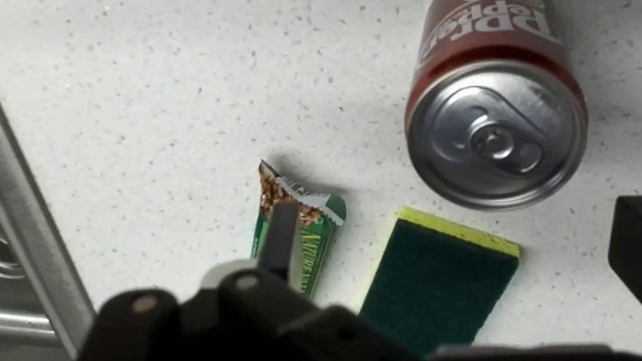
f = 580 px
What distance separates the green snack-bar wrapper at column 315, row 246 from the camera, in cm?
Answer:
33.0 cm from the camera.
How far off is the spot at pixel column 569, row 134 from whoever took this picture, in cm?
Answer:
Somewhere near 16.1 cm.
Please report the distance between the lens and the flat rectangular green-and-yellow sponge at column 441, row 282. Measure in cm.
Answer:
About 33.4 cm from the camera.
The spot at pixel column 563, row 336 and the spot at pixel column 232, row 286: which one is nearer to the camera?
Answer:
The spot at pixel column 232, row 286, by the look of it.
